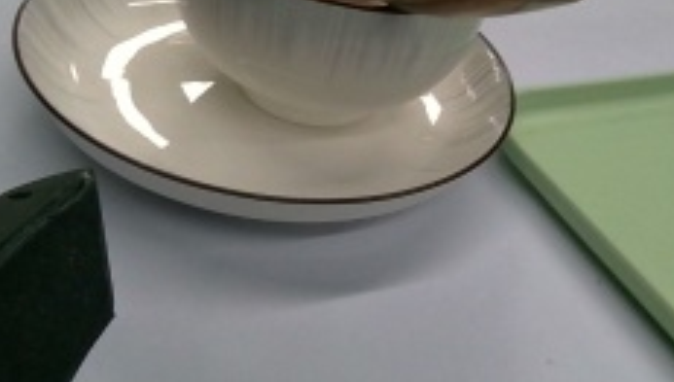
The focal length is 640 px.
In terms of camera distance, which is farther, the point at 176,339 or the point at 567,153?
the point at 567,153

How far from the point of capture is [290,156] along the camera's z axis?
0.759 feet

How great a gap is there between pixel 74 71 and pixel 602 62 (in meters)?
0.278

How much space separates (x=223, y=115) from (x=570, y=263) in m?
0.139

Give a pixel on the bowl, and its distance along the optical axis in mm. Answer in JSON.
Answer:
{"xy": [313, 7], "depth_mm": 178}

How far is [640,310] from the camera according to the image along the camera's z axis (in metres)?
0.212

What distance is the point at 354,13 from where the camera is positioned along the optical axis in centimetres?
17.8

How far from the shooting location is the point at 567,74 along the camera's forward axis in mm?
339

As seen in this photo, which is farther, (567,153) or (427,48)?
(567,153)

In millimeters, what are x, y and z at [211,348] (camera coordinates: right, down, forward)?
(-34, 43, 176)

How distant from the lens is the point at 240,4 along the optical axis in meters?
0.187

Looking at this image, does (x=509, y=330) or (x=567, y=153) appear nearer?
(x=509, y=330)

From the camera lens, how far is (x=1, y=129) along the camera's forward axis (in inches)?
8.92

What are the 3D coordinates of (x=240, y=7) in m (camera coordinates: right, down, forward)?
(-0.028, -0.054, 0.187)

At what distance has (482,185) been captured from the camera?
0.249 meters

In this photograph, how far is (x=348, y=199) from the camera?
0.593ft

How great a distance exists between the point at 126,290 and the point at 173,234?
0.082 ft

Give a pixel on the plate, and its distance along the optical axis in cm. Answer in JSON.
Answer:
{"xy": [132, 106], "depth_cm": 23.6}

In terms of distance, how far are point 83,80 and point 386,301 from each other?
13.7 cm
